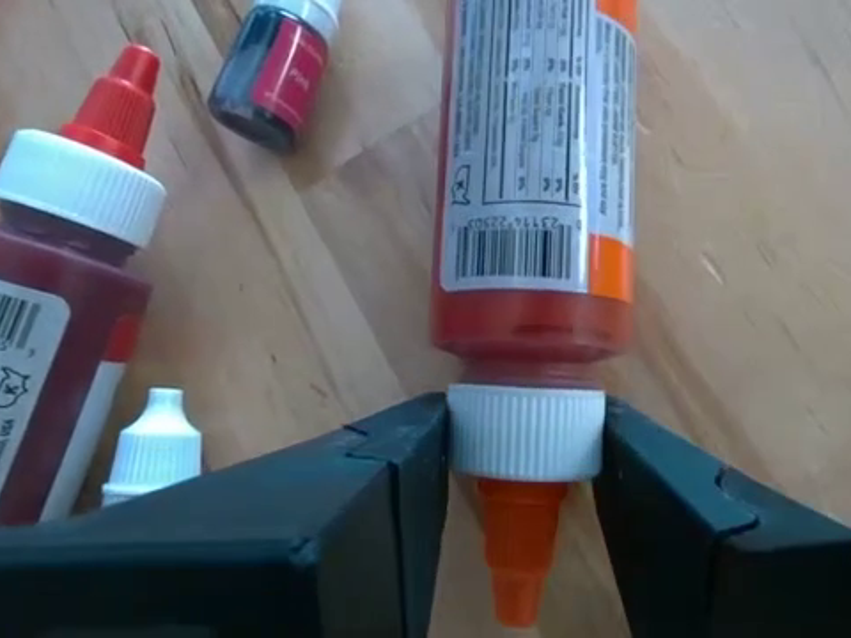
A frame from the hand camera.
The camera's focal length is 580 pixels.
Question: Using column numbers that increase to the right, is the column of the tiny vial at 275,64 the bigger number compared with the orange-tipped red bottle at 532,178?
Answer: no

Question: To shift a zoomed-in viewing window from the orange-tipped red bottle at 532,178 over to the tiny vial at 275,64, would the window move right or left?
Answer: left

